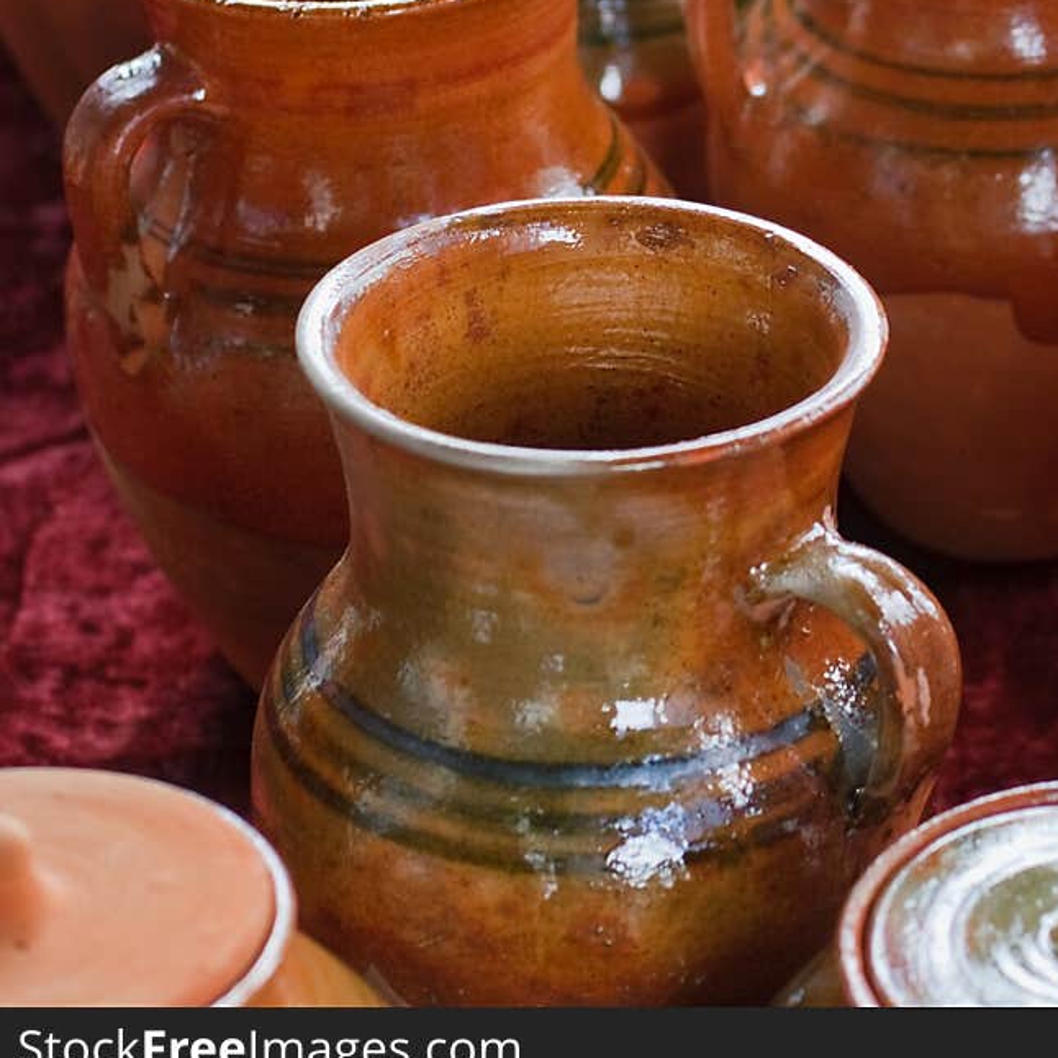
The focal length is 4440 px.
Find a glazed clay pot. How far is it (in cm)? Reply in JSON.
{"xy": [1004, 95], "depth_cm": 118.3}
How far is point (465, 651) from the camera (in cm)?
93.2
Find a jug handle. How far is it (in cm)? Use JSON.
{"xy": [893, 649], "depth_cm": 93.0}
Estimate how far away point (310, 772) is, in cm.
95.4
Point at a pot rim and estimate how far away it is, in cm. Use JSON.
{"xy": [578, 462], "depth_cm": 90.1}
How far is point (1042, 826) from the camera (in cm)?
87.6
